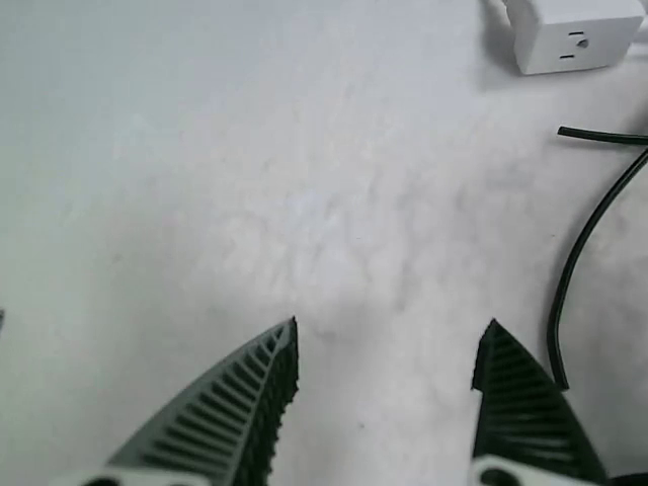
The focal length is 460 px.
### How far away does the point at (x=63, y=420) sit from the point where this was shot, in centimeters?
It's roughly 16.3 centimeters from the lens.

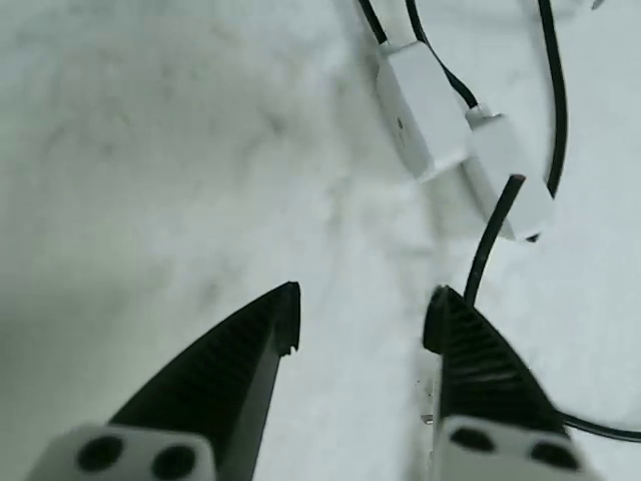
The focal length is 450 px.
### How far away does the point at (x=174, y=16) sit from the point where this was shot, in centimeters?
It's roughly 18.7 centimeters from the lens.

